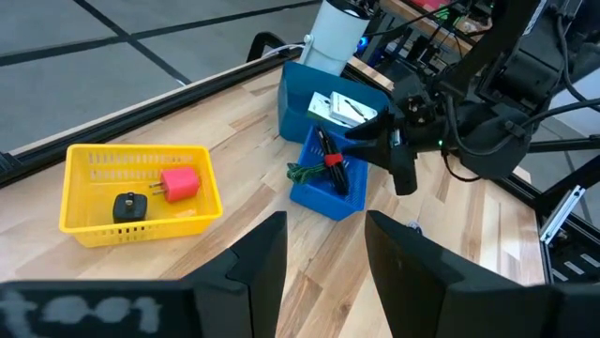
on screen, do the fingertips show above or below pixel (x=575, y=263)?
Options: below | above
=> above
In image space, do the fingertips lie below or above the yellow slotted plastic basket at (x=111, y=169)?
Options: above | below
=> below
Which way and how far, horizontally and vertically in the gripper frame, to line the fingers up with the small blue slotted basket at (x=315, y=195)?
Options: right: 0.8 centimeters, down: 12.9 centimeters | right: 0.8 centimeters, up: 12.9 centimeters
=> right: 0.8 centimeters, down: 12.9 centimeters
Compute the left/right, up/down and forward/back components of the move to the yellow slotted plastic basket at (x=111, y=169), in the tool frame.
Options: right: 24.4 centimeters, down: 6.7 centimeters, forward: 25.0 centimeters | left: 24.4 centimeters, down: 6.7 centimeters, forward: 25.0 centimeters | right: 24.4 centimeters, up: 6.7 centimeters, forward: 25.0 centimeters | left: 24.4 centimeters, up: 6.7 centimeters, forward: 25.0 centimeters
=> left: 24.4 centimeters, down: 6.7 centimeters, forward: 25.0 centimeters
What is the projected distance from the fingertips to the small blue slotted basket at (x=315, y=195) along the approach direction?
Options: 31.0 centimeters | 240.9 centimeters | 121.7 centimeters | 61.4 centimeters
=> 31.0 centimeters
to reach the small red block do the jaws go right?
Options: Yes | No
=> No
